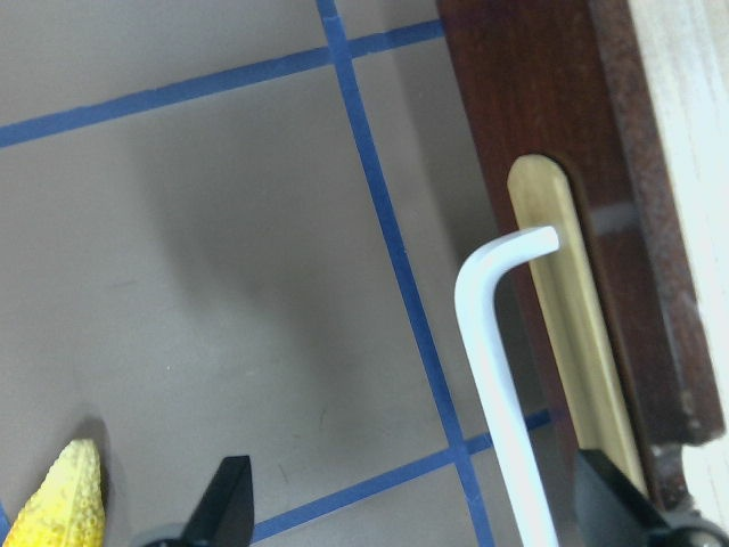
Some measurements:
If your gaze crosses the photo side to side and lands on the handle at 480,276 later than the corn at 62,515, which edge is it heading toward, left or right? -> Right.
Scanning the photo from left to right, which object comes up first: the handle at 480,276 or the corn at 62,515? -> The corn.
